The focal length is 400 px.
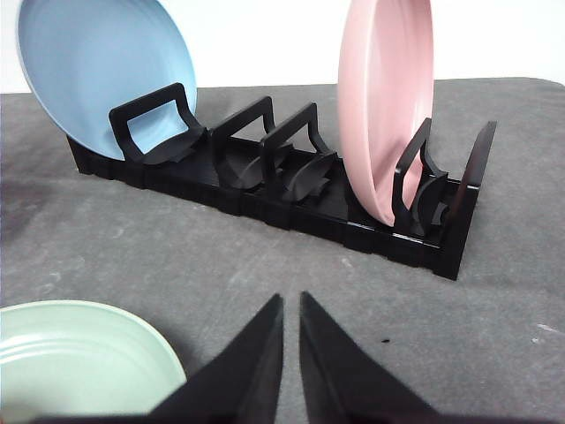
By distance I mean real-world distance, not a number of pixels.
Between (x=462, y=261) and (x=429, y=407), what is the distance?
10.36 inches

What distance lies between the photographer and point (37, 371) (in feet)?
0.758

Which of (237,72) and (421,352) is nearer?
(421,352)

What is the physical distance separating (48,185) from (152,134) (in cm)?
11.9

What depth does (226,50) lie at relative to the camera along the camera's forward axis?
66.8cm

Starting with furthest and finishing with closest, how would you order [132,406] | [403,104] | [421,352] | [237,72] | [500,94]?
1. [237,72]
2. [500,94]
3. [403,104]
4. [421,352]
5. [132,406]

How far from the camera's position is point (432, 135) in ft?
1.648

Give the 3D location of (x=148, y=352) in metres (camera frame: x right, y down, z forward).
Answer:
(-0.081, 0.081, 0.228)

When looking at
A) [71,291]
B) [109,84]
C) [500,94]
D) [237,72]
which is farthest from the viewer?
[237,72]

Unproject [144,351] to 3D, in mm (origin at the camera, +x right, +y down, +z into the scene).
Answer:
(-84, 81, 230)

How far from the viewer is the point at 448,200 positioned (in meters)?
0.360

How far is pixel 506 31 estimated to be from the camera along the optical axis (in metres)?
0.627

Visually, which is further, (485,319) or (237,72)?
(237,72)

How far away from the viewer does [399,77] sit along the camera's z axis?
0.354 metres

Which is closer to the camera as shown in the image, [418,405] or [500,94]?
[418,405]

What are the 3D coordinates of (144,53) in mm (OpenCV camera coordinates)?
(-168, -181, 462)

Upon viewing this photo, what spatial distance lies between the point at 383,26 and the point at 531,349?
0.251 metres

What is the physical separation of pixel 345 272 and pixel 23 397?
0.702 feet

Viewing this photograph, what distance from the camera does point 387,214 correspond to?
28.6cm

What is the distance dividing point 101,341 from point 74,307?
27 millimetres

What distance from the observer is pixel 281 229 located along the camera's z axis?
35.0cm

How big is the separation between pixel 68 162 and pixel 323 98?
37.2 centimetres

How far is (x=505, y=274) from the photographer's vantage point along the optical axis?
0.974 ft
